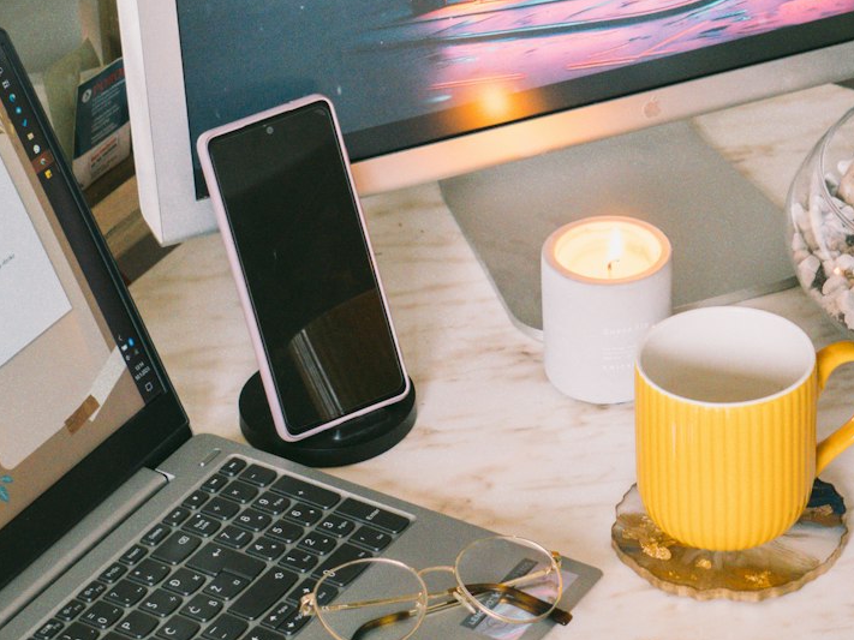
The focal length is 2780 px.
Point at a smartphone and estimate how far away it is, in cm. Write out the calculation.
Location: (303, 265)
Opposite edges: (263, 111), (342, 420)
Size in the image = sqrt((342 - 263)**2 + (420 - 111)**2) = 319 px
True size ~ 16.0 cm
Depth = focal length * true size / size in the image = 2780 * 16.0 / 319 = 139.4 cm
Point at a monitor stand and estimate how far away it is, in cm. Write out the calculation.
Location: (625, 186)
Opposite edges: (448, 204), (783, 222)
Size in the image = sqrt((783 - 448)**2 + (222 - 204)**2) = 335 px
True size ~ 19.0 cm
Depth = focal length * true size / size in the image = 2780 * 19.0 / 335 = 157.7 cm
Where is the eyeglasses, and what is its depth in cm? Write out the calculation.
Location: (408, 593)
Opposite edges: (304, 611), (560, 572)
Size in the image = sqrt((560 - 304)**2 + (611 - 572)**2) = 259 px
True size ~ 12.1 cm
Depth = focal length * true size / size in the image = 2780 * 12.1 / 259 = 129.9 cm
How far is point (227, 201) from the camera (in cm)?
136.7
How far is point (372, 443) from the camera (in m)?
1.41
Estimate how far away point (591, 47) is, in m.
1.45
